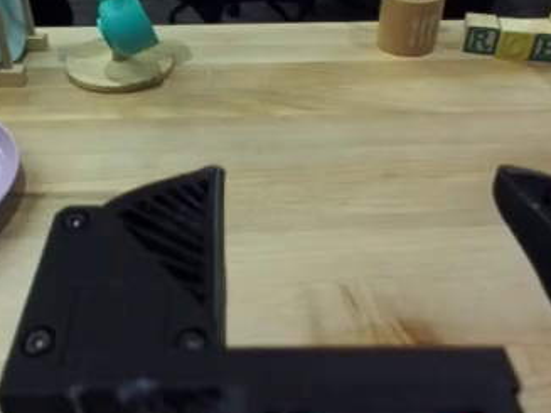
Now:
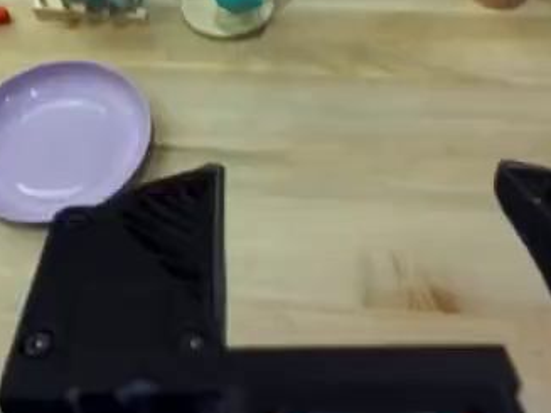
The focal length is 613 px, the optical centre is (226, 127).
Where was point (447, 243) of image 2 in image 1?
[407, 267]
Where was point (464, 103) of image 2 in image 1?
[393, 131]
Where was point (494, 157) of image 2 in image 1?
[439, 177]
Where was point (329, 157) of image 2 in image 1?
[247, 190]
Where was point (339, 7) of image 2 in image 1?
[244, 60]
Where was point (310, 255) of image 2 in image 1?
[234, 296]
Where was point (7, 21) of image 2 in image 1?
out of view
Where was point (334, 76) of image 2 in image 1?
[245, 116]
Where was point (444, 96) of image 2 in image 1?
[370, 126]
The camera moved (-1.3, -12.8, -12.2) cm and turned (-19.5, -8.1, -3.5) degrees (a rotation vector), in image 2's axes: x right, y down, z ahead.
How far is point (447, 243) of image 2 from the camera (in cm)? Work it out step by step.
In image 1: (407, 267)
Lens distortion: small
Corrected for the turn = (407, 267) rotated by (19.5, 8.1, 3.5) degrees = (498, 71)
Parallax in y = 71 − 243 = -172 px
Pixels from centre = 71 − 127 = -56 px
Depth = (focal length × move down − pixels from centre × move ahead) / parallax = (613 × (-12.8) − (-56) × (-12.2)) / (-172) = (-7846.4 − 683.2) / (-172) = -8529.6 / (-172) = 49.6 cm
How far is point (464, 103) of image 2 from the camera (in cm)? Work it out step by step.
In image 1: (393, 131)
Lens distortion: small
Corrected for the turn = (393, 131) rotated by (19.5, 8.1, 3.5) degrees = (510, -77)
Parallax in y = -77 − 103 = -180 px
Pixels from centre = -77 − 127 = -204 px
Depth = (focal length × move down − pixels from centre × move ahead) / parallax = (613 × (-12.8) − (-204) × (-12.2)) / (-180) = (-7846.4 − 2488.8) / (-180) = -10335.2 / (-180) = 57.4 cm
